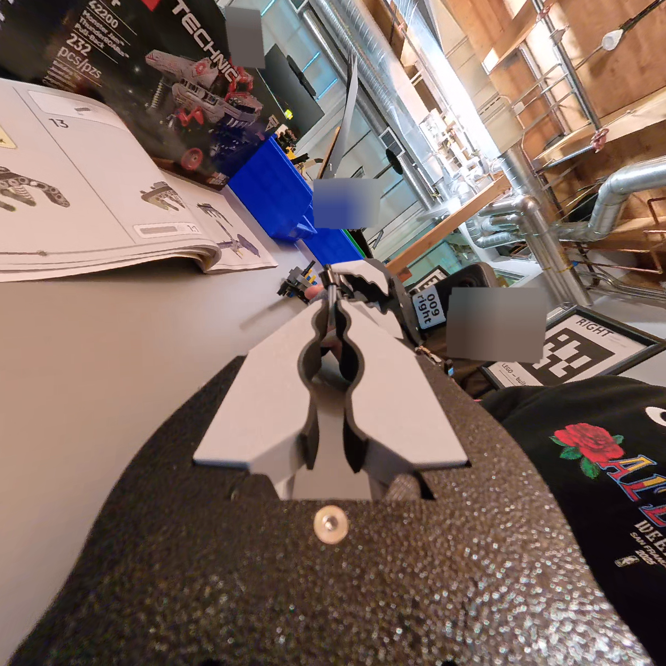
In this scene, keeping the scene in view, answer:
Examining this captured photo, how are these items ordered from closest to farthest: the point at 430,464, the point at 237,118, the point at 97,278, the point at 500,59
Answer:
the point at 430,464
the point at 97,278
the point at 237,118
the point at 500,59

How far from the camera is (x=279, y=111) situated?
35.9cm

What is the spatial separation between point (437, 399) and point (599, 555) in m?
0.278

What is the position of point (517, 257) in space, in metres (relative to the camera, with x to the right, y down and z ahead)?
(2.950, -1.213, 4.472)

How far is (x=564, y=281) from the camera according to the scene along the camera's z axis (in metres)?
3.340

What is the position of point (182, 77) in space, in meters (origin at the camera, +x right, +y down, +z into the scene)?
(-0.126, -0.213, 0.234)

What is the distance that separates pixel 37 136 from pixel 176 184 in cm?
15.4

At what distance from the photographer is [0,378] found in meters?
0.095

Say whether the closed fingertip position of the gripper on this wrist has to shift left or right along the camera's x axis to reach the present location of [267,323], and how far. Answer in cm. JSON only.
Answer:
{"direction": "left", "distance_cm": 6.7}

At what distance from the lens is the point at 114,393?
122mm

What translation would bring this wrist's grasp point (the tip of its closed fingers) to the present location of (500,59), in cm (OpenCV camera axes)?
(176.1, -286.3, 278.7)

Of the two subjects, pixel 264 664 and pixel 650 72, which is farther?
pixel 650 72

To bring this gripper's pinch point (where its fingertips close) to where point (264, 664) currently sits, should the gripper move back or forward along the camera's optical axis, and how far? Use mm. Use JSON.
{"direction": "back", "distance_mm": 116}

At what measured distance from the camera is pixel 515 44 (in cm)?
273.8

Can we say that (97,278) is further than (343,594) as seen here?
Yes

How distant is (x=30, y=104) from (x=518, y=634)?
0.297 meters

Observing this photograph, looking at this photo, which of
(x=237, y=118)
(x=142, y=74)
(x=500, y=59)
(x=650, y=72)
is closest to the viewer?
(x=142, y=74)

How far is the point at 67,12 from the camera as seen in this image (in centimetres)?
15.8

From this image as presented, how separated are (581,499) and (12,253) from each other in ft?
1.405

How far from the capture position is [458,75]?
9.599 ft

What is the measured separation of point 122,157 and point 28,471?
0.197 meters

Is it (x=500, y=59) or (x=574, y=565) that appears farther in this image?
(x=500, y=59)

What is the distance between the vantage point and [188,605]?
41 millimetres

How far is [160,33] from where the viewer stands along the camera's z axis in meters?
0.196

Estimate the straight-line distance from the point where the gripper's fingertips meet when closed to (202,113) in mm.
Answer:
272

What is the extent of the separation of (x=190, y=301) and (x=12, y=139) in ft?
0.386

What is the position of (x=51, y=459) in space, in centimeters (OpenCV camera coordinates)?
(-9.4, 4.2, 9.3)
